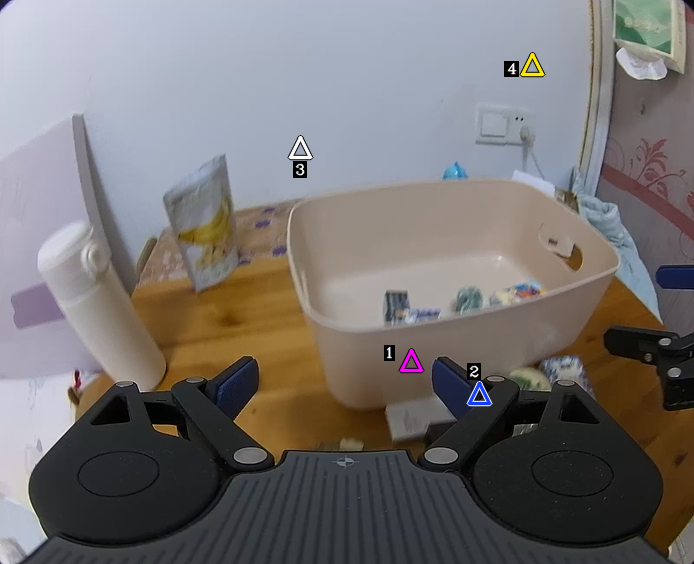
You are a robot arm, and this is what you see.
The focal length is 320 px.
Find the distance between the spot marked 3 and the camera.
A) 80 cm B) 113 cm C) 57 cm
C

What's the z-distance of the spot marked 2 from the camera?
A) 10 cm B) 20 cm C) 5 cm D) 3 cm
A

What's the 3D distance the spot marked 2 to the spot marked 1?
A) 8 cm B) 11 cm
B

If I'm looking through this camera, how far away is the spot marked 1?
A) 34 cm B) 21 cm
B

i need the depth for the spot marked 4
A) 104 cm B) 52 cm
B

